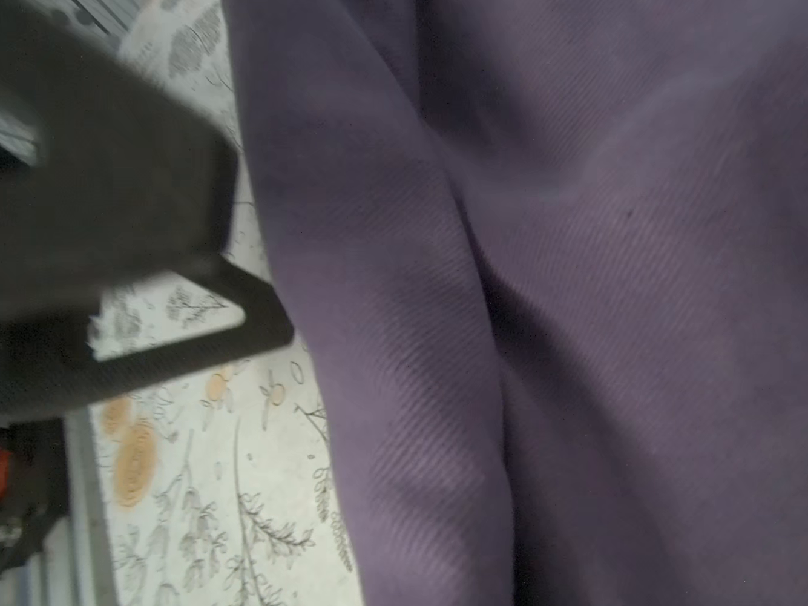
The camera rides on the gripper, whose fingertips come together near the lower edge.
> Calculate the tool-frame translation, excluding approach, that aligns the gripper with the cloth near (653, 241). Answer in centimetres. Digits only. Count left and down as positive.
[-3.5, -7.2]
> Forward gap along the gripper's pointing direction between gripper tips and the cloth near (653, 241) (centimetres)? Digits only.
1.3
